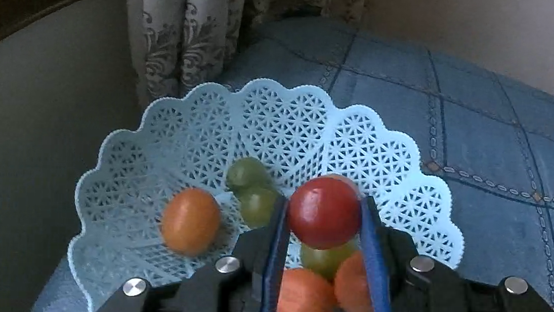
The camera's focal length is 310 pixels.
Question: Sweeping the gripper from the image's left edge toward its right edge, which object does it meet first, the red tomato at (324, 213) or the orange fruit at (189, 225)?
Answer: The orange fruit

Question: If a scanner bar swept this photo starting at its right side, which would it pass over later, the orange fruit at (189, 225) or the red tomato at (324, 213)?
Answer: The orange fruit

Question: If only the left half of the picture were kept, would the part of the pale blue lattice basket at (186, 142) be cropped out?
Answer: No

